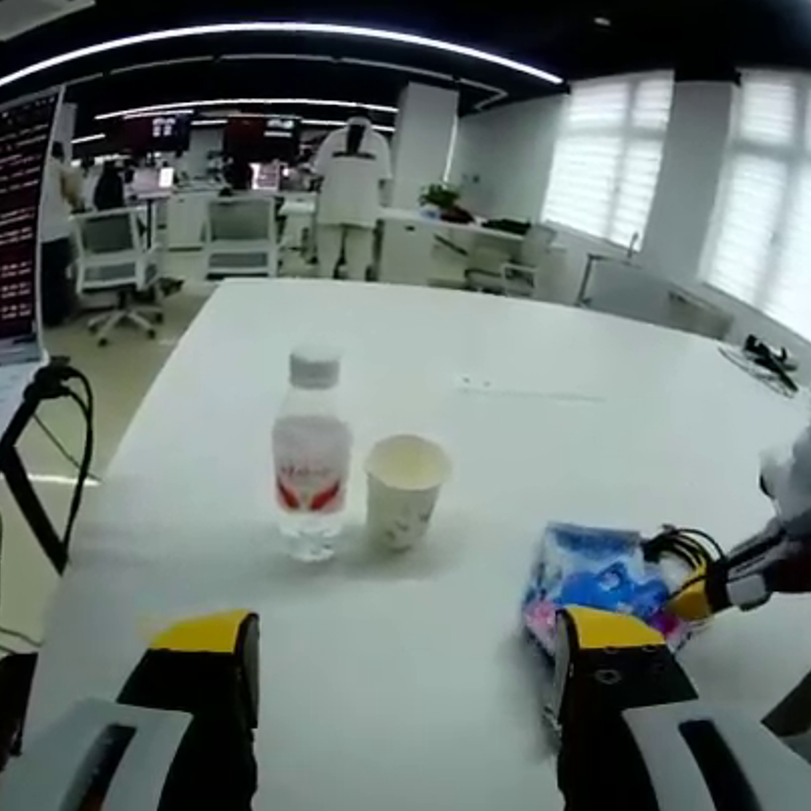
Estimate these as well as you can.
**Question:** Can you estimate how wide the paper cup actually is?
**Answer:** 5.5 cm

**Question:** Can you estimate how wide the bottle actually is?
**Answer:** 5.1 cm

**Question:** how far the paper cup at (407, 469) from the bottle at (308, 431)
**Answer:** 9.5 cm

